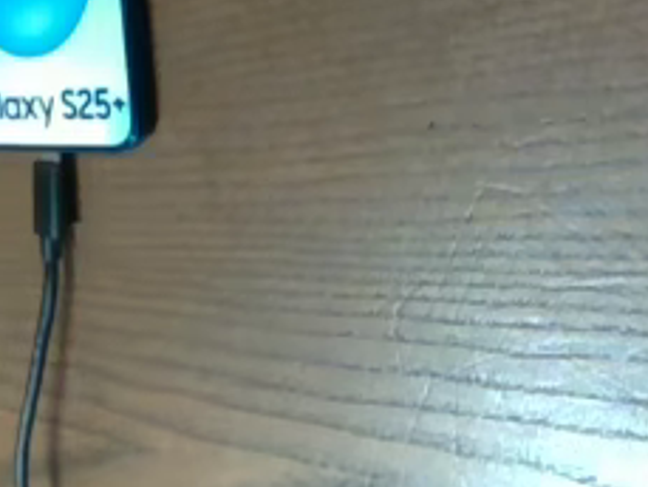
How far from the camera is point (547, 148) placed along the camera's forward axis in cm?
20.7

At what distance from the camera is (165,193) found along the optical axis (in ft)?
0.835

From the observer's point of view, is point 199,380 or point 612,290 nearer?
point 612,290

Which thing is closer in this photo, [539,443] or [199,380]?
[539,443]

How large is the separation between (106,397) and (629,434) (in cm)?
15.2

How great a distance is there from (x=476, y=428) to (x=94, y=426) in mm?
126

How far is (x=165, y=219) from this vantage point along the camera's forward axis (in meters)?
0.257

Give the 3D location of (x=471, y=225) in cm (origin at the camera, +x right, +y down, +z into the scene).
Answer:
(3.2, -0.4, 21.9)

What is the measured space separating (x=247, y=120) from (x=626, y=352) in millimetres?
104

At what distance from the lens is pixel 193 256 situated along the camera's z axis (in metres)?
0.255

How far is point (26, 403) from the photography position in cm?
29.5

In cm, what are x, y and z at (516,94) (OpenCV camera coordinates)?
(4.0, -3.2, 20.7)

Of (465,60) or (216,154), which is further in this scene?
(216,154)

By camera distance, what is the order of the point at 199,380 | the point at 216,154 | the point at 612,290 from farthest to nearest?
1. the point at 199,380
2. the point at 216,154
3. the point at 612,290

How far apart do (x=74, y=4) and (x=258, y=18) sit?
5.3 cm

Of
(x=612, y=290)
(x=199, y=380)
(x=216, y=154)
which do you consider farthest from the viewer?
(x=199, y=380)

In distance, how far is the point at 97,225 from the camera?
0.883 ft

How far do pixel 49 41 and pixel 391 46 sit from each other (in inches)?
3.86

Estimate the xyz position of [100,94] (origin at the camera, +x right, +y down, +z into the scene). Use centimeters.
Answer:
(-6.2, -4.1, 24.5)

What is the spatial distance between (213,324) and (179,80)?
68mm

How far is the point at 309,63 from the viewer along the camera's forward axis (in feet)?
0.741

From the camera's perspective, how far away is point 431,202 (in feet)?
0.726

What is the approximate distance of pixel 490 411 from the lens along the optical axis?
228mm
